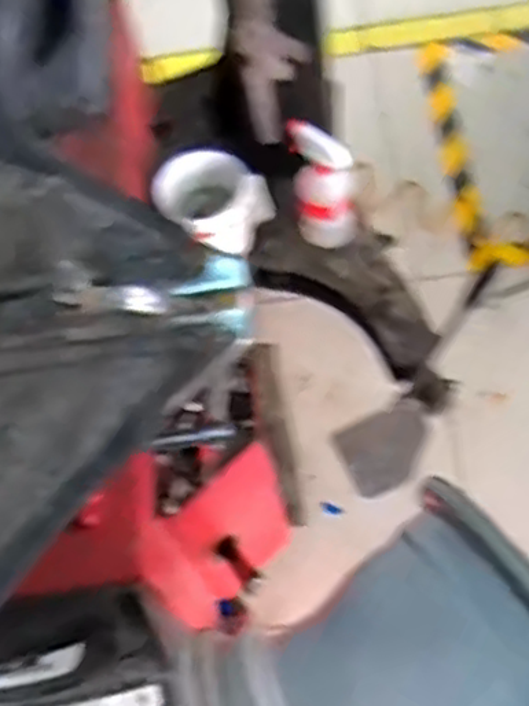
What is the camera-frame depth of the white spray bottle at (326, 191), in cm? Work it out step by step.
Opposite edges: (309, 122), (324, 248)
True size across the line of sight ~ 18.5 cm
Size in pixels = sqrt((324 - 309)**2 + (248 - 122)**2) = 127 px
Focal length ~ 870 px
Distance = focal length * true size / size in pixels = 870 * 18.5 / 127 = 126.7 cm
